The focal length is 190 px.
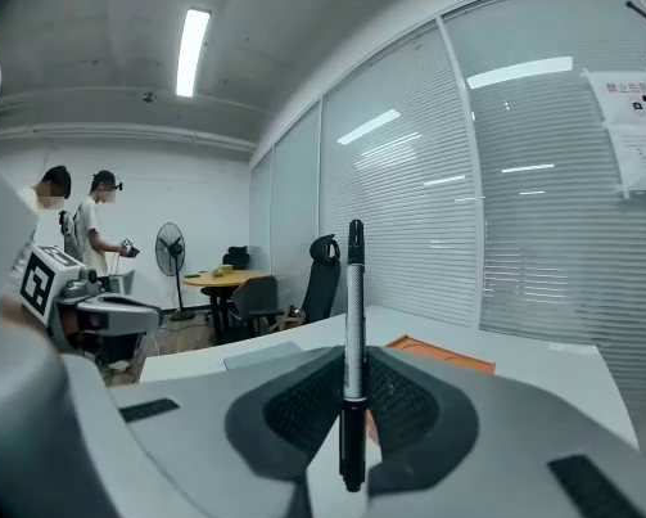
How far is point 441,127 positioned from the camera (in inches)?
26.11

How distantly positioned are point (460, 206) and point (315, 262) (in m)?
0.957

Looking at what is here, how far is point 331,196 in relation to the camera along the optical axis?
4.444ft

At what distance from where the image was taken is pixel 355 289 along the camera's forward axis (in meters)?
0.108

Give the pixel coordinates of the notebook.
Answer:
(269, 356)

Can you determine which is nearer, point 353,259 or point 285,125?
point 353,259

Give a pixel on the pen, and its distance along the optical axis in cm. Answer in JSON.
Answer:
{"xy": [355, 341], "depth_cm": 9.9}

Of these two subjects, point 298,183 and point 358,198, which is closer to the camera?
point 358,198

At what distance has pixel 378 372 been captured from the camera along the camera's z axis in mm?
90

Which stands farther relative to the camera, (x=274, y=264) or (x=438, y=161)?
(x=274, y=264)

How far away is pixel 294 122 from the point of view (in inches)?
72.30

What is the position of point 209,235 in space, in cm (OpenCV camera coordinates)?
(-192.7, -37.1, 312.8)

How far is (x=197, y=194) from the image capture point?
2.965m

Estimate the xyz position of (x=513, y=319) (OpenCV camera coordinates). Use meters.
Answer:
(0.681, 0.237, 0.495)

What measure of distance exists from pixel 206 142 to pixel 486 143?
3610mm

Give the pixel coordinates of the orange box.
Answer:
[442, 356]

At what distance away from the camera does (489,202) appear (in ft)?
1.802

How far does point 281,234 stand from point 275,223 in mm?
247

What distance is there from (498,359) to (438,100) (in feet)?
3.567

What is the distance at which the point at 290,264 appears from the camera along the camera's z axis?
197.3 cm
